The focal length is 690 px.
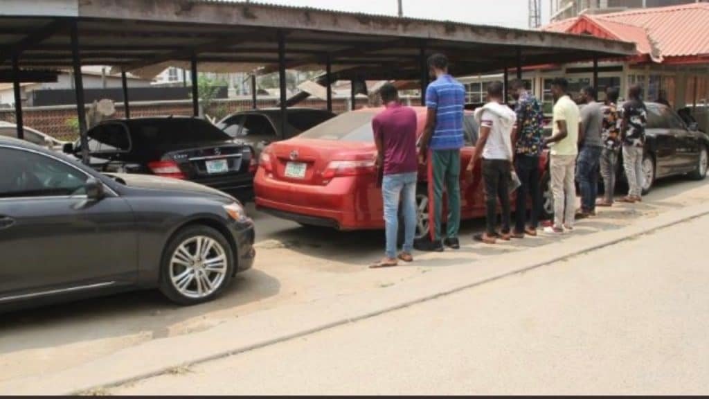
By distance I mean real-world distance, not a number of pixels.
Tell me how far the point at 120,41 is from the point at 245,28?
309 centimetres

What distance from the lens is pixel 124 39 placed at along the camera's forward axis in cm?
1127

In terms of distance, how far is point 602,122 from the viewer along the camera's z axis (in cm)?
966

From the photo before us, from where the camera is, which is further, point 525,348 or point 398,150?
point 398,150

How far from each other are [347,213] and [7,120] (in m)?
26.4

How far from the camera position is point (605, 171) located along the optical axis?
35.1 ft

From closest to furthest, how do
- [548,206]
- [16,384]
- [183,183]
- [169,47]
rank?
[16,384], [183,183], [548,206], [169,47]

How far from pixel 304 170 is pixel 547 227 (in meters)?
3.38

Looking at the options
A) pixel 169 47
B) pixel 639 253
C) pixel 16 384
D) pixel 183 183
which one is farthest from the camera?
pixel 169 47

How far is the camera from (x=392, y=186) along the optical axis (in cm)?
684

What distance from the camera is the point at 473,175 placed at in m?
8.36

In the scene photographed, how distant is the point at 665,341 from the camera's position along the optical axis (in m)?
4.75

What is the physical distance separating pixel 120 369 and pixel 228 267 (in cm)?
183

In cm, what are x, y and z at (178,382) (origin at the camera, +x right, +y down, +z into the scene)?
(-107, 111, 419)

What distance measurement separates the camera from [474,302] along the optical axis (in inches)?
226

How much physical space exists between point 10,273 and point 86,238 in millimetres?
576

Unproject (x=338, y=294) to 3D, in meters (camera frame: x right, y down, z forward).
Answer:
(-0.14, 0.84, 6.14)

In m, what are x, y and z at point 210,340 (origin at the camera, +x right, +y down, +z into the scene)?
(-1.02, 1.00, 4.88)

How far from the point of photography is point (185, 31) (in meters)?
10.5

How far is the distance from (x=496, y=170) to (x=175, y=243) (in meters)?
3.72

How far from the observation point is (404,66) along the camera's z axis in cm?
1881

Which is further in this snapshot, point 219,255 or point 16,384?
point 219,255

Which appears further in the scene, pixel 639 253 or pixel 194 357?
pixel 639 253
